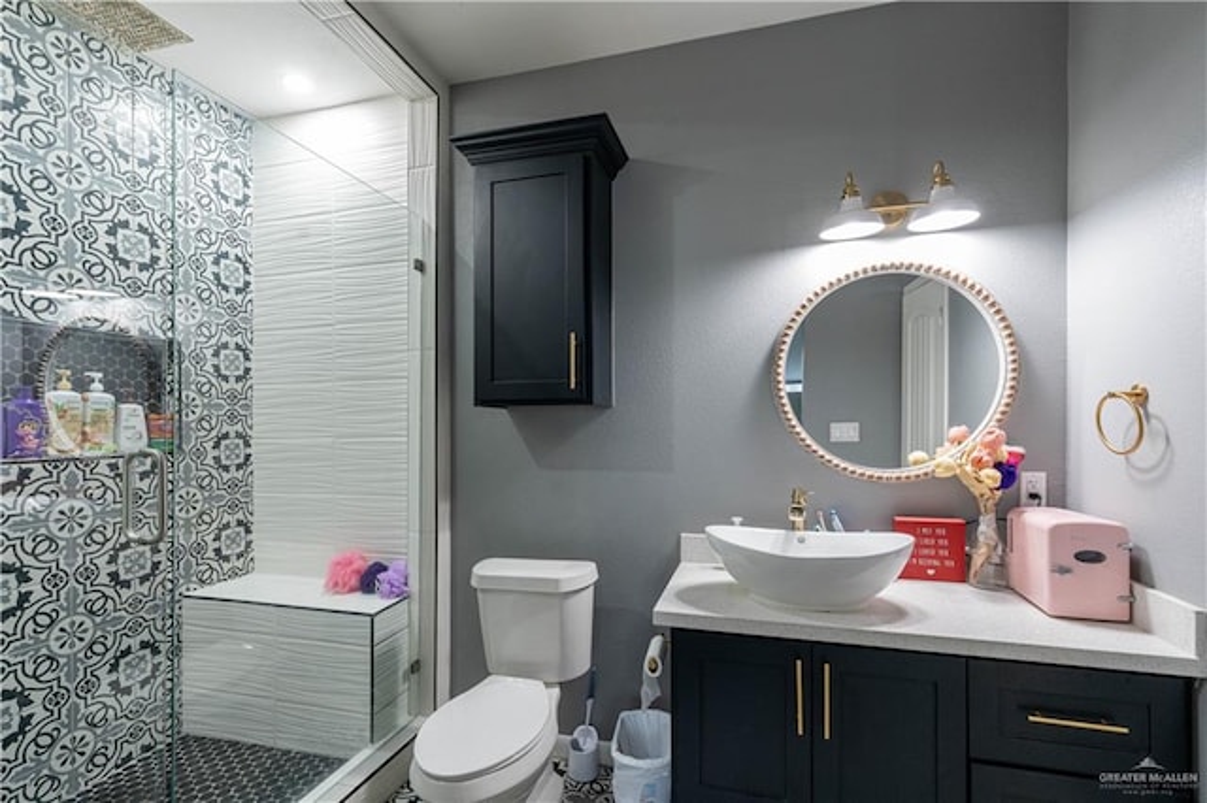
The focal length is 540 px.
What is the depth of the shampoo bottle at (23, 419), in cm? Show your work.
Opposite edges: (23, 388), (23, 458)
True size ≈ 18.5 cm
Size in the image = 458 - 388 = 70 px
Depth = focal length × true size / size in the image = 540 × 18.5 / 70 = 142.7 cm
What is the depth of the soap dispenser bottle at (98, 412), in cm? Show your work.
Opposite edges: (99, 372), (98, 454)
True size ≈ 24.1 cm
Size in the image = √((99 - 98)² + (454 - 372)²) = 82 px
Depth = focal length × true size / size in the image = 540 × 24.1 / 82 = 158.7 cm
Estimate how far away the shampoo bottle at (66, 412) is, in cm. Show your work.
Opposite edges: (61, 369), (69, 455)
True size ≈ 24.2 cm
Size in the image = √((69 - 61)² + (455 - 369)²) = 86 px
Depth = focal length × true size / size in the image = 540 × 24.2 / 86 = 152.0 cm
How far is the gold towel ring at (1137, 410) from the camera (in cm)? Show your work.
Opposite edges: (1121, 390), (1121, 456)
True size ≈ 16.5 cm
Size in the image = 456 - 390 = 66 px
Depth = focal length × true size / size in the image = 540 × 16.5 / 66 = 135.0 cm
